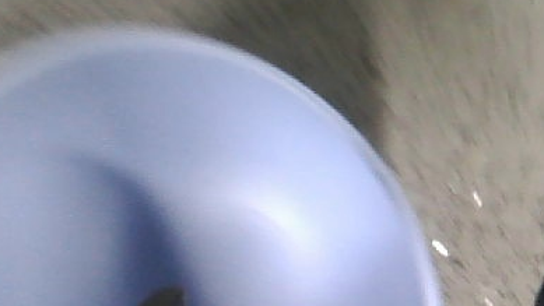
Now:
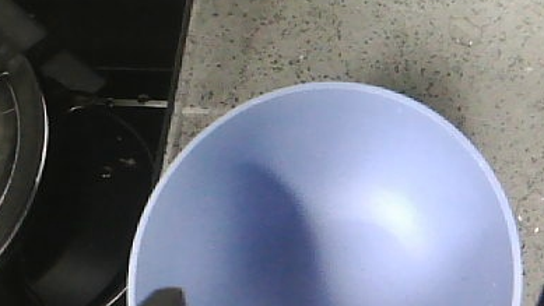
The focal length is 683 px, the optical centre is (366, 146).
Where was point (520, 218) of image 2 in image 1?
[455, 188]
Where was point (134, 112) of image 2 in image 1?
out of view
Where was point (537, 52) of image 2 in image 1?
out of view
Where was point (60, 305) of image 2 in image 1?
out of view
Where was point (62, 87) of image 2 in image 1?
out of view
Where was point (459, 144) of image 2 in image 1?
[344, 134]
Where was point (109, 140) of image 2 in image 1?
out of view
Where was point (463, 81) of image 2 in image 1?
out of view
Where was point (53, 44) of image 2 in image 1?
out of view
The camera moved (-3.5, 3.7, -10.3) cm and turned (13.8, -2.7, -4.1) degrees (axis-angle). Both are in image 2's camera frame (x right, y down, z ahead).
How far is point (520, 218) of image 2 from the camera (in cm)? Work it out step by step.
In image 1: (455, 188)
Lens distortion: small
Corrected for the turn = (455, 188) rotated by (-13.8, 2.7, 4.1) degrees = (484, 368)
Shift in y = 368 - 218 = 150 px
Pixels from centre = 368 - 146 = 222 px
Depth = (focal length * move down - pixels from centre * move ahead) / shift = (683 * 3.7 - 222 * (-10.3)) / 150 = (2527.1 - (-2286.6)) / 150 = 4813.7 / 150 = 32.1 cm
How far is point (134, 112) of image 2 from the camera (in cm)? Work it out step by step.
In image 1: out of view, so can't triangulate
Depth by eye ~ 36.5 cm
